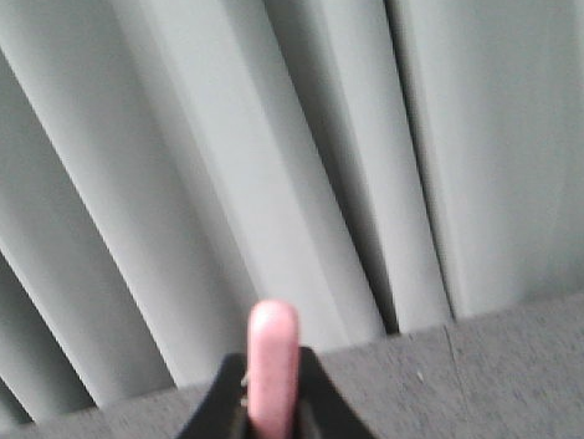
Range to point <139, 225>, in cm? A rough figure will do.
It's about 46cm away.
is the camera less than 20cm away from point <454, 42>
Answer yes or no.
No
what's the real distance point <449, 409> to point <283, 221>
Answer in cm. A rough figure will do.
About 17cm.
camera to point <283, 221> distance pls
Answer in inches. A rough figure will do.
Looks like 18in.
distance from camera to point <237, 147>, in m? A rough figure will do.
Around 0.43m.
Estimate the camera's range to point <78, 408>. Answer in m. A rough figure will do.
Its depth is about 0.57m.
